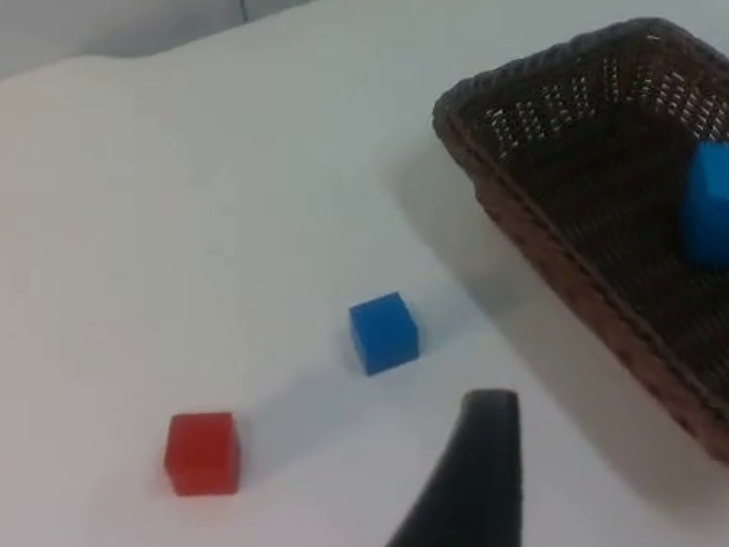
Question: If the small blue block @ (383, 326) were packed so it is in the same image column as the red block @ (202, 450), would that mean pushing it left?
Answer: yes

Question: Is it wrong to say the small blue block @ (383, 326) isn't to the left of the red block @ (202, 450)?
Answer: no

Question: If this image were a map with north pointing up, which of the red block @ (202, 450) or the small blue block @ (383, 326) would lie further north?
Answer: the small blue block

